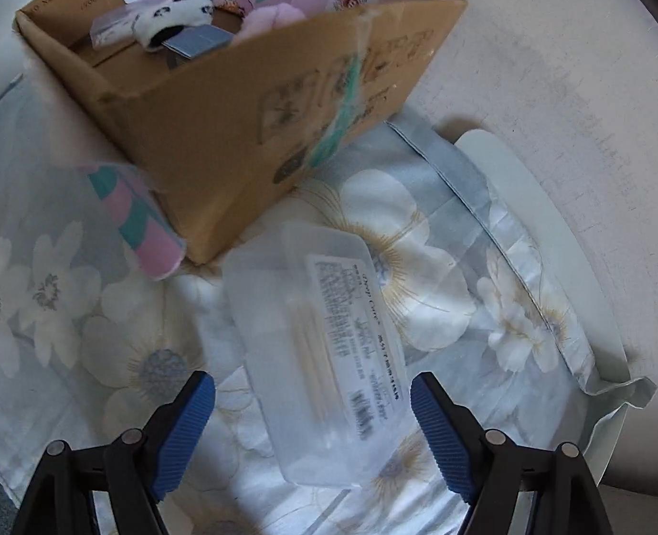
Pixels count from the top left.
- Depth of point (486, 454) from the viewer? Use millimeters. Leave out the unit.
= 61
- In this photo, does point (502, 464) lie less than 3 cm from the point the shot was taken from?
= no
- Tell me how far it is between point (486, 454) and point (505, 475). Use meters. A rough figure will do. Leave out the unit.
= 0.01
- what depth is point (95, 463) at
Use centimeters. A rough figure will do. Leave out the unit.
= 5
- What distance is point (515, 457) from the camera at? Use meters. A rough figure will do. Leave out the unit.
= 0.06
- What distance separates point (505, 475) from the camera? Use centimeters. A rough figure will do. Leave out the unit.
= 5
